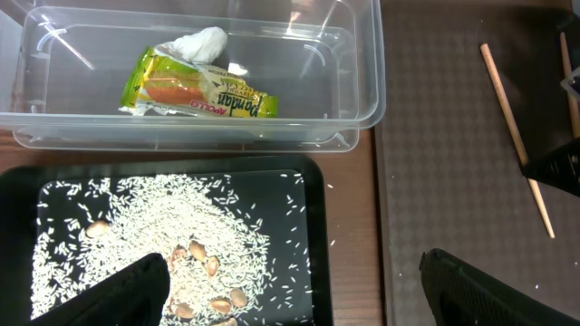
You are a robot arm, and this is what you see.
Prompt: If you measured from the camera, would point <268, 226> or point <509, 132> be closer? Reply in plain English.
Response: Point <268, 226>, by the look of it.

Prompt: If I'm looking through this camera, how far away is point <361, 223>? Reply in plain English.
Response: Estimated at 31.0 centimeters.

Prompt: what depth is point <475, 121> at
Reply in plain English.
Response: I'd estimate 34.3 centimeters.

